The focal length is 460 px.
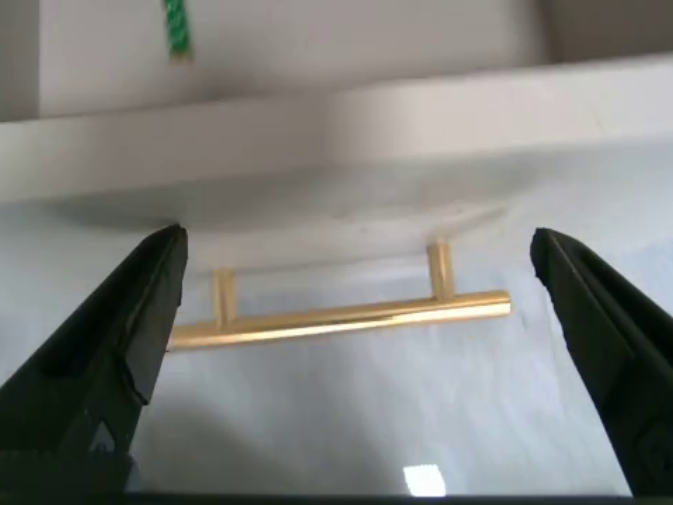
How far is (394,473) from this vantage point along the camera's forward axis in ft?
0.843

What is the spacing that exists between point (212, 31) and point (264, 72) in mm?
42

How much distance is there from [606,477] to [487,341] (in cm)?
10.2

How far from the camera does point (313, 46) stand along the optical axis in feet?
0.928

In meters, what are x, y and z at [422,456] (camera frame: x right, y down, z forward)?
(0.049, 0.115, 0.258)

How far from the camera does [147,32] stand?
0.282 m

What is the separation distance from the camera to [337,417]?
0.259 m

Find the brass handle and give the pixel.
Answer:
(345, 321)

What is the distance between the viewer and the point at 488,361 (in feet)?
0.864

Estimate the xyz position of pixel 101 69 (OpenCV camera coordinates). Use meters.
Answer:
(-0.147, -0.115, 0.279)

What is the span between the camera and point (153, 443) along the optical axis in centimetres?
25.6

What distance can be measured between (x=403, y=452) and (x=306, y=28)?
261mm

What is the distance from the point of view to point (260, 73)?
28.1 cm

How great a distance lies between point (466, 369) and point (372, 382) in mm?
54

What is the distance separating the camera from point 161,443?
25.6 cm
